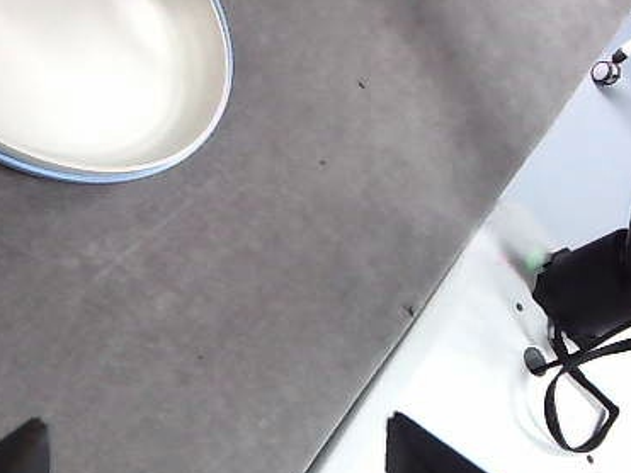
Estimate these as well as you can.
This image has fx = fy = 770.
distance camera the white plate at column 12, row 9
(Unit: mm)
Maybe 408 millimeters.
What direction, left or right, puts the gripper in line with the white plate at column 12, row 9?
I'm going with left.
